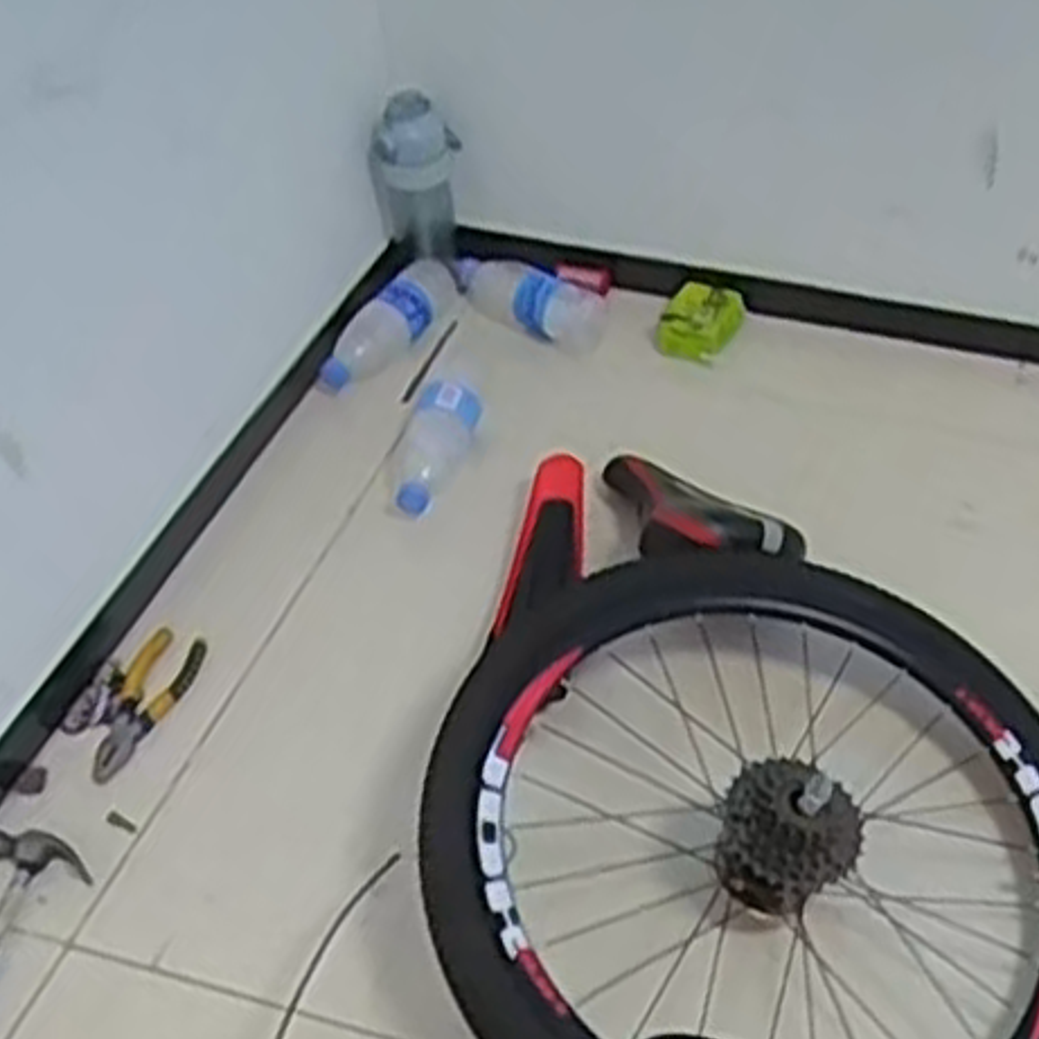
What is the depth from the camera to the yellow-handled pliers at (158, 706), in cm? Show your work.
Edges: (203, 639), (90, 775)
True span across the line of sight ~ 15.6 cm
Span in the image = sqrt((203 - 90)**2 + (775 - 639)**2) = 177 px
Focal length ~ 1420 px
Distance = focal length * true span / span in the image = 1420 * 15.6 / 177 = 125.2 cm
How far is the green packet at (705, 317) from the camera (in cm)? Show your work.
Edges: (658, 322), (743, 322)
True span across the line of sight ~ 9.7 cm
Span in the image = 743 - 658 = 85 px
Distance = focal length * true span / span in the image = 1420 * 9.7 / 85 = 162.0 cm
